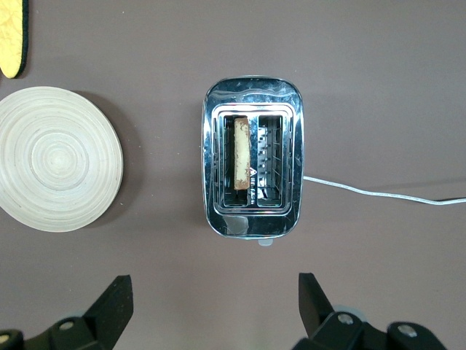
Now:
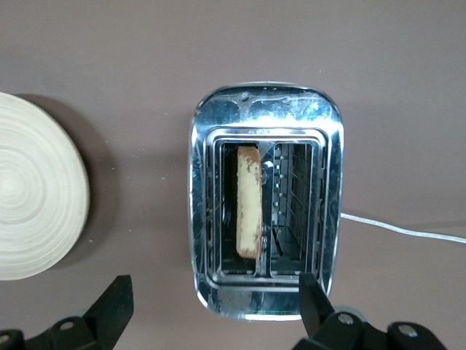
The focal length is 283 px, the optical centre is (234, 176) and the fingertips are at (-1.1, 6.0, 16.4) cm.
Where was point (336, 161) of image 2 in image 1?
[298, 126]
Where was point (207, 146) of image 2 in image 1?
[214, 118]
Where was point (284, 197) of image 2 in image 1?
[269, 161]
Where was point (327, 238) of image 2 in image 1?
[295, 177]
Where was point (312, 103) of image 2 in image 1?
[281, 88]
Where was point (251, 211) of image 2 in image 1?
[243, 153]
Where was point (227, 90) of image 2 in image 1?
[227, 80]
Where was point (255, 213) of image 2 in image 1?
[245, 155]
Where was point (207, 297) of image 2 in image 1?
[215, 222]
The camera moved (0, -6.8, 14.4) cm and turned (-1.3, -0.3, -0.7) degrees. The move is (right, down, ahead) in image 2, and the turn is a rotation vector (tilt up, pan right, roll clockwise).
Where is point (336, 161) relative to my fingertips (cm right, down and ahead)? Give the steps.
Match in image 1: (298, 126)
Lens distortion: small
Corrected for the turn = (298, 126) rotated by (1.3, 0.3, 0.7) degrees = (300, 120)
Disparity in y = 120 − 161 = -41 px
Pixels from centre = 120 − 176 = -56 px
Depth = (focal length × move down − pixels from centre × move ahead) ÷ disparity = (283 × (-6.8) − (-56) × 14.4) ÷ (-41) = (-1924.4 − (-806.4)) ÷ (-41) = -1118 ÷ (-41) = 27.3 cm
Right of the camera = (x − centre x) × depth ÷ focal length = (336 − 234) × 27.3 ÷ 283 = 9.8 cm
Down from the camera = (y − centre y) × depth ÷ focal length = (161 − 176) × 27.3 ÷ 283 = -1.4 cm
From the fingertips = (right, down, depth) − fingertips = (9.8, -1.4, 27.3) − (-1.1, 6.0, 16.4) = (10.9, -7.4, 10.9) cm
Between the fingers? no
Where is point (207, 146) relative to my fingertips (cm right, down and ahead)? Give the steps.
Match in image 1: (214, 118)
Lens distortion: small
Corrected for the turn = (214, 118) rotated by (1.3, 0.3, 0.7) degrees = (216, 111)
Disparity in y = 111 − 146 = -35 px
Pixels from centre = 111 − 176 = -65 px
Depth = (focal length × move down − pixels from centre × move ahead) ÷ disparity = (283 × (-6.8) − (-65) × 14.4) ÷ (-35) = (-1924.4 − (-936)) ÷ (-35) = -988.4 ÷ (-35) = 28.2 cm
Right of the camera = (x − centre x) × depth ÷ focal length = (207 − 234) × 28.2 ÷ 283 = -2.7 cm
Down from the camera = (y − centre y) × depth ÷ focal length = (146 − 176) × 28.2 ÷ 283 = -3.0 cm
From the fingertips = (right, down, depth) − fingertips = (-2.7, -3.0, 28.2) − (-1.1, 6.0, 16.4) = (-1.6, -9.0, 11.8) cm
Between the fingers? no
